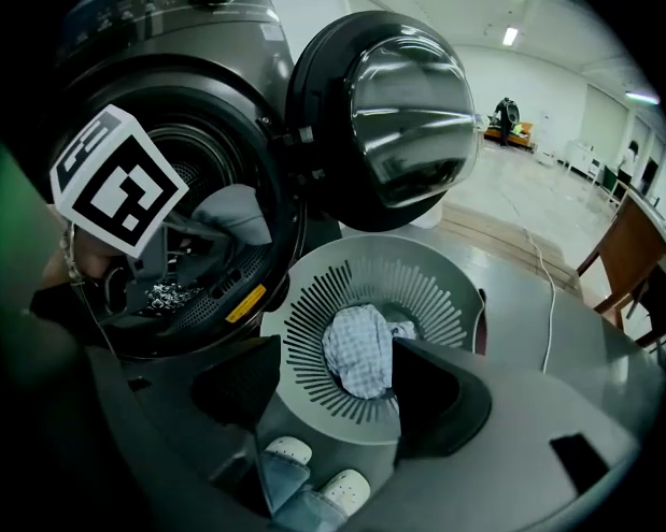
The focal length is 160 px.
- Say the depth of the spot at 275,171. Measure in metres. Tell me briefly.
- Around 0.241 meters.
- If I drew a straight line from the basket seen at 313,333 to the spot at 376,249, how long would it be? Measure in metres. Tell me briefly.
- About 0.269 meters, straight-line.
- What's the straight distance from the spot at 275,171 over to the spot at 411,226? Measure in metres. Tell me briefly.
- 0.688 meters or so.
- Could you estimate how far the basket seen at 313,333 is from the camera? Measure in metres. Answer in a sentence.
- It's roughly 0.412 meters from the lens.
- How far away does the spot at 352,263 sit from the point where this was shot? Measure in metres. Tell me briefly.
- Roughly 0.376 meters.
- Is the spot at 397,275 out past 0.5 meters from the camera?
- No.
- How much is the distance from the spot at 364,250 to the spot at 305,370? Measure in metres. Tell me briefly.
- Roughly 0.283 meters.
